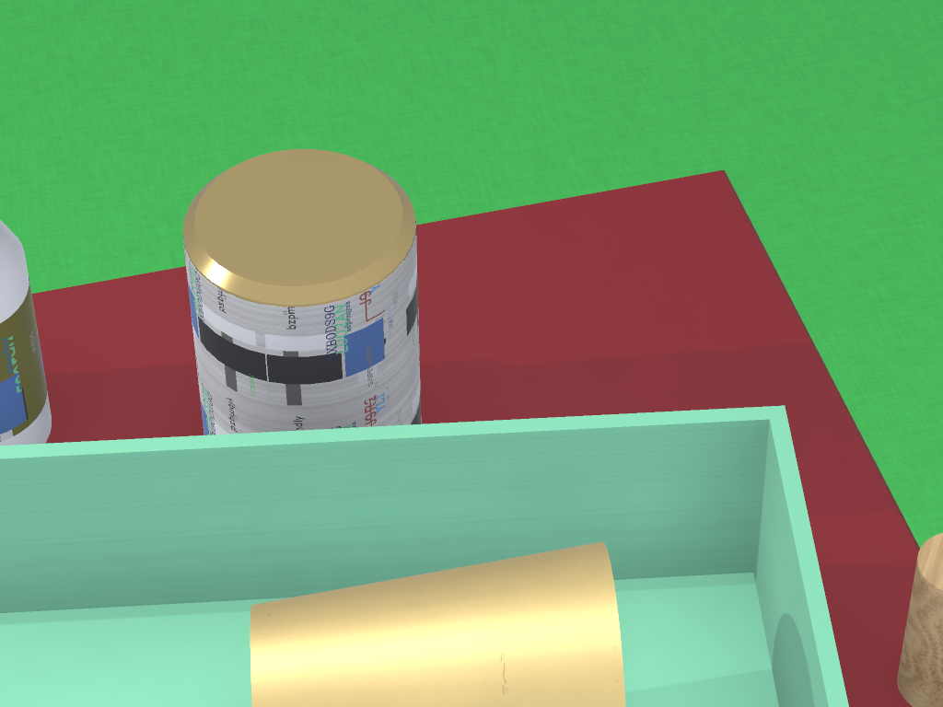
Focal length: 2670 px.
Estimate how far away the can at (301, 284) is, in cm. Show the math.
Physical span ≈ 9.1 cm
Opposite edges: (295, 149), (309, 429)
Apparent span = √((309 − 295)² + (429 − 149)²) = 280 px
Distance from the camera = focal length × physical span / apparent span = 2670 × 9.1 / 280 = 86.8 cm
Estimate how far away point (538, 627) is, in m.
0.75
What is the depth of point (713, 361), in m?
0.95
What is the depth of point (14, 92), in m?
2.54
